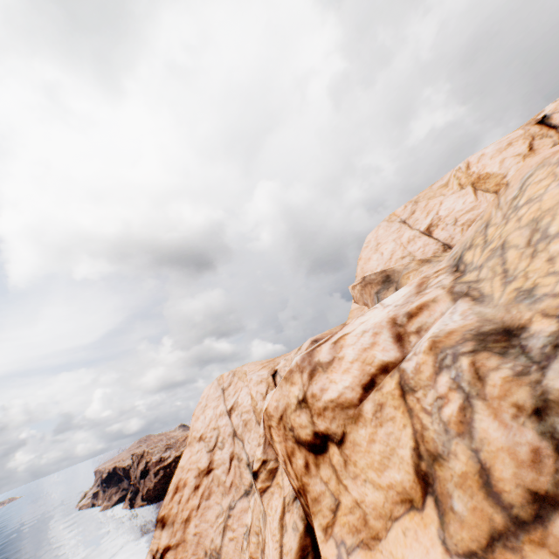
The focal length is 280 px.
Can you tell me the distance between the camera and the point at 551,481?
20.8 ft

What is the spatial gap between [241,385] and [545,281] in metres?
43.4

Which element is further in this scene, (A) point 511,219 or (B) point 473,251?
(B) point 473,251

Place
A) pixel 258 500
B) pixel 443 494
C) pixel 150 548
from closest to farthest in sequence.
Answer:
1. pixel 443 494
2. pixel 258 500
3. pixel 150 548

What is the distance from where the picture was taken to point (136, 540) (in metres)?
64.6

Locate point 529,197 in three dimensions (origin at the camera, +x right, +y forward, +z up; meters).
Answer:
(9.17, 10.24, 2.99)

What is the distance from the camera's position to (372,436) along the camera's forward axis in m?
10.8

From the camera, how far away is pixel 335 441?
12.2m

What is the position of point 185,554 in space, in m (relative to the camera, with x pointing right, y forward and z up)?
(-12.70, 37.81, -37.16)

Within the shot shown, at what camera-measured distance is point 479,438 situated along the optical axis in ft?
25.7

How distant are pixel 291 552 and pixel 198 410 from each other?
3779 cm

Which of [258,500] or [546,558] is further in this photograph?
[258,500]

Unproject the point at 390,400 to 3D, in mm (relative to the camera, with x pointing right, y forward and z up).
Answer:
(4152, 10422, -4511)

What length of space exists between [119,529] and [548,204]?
10919 centimetres

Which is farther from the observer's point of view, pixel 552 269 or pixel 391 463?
pixel 391 463

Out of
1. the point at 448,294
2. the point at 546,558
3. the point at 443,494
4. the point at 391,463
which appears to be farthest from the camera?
the point at 448,294

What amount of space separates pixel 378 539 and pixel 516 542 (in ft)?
16.2

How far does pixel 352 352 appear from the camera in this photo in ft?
41.8

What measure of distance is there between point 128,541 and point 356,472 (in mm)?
85269

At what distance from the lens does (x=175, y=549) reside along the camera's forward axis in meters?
38.6

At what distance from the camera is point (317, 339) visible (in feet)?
111

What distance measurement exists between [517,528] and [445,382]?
138 inches

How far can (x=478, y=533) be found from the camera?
7102 millimetres
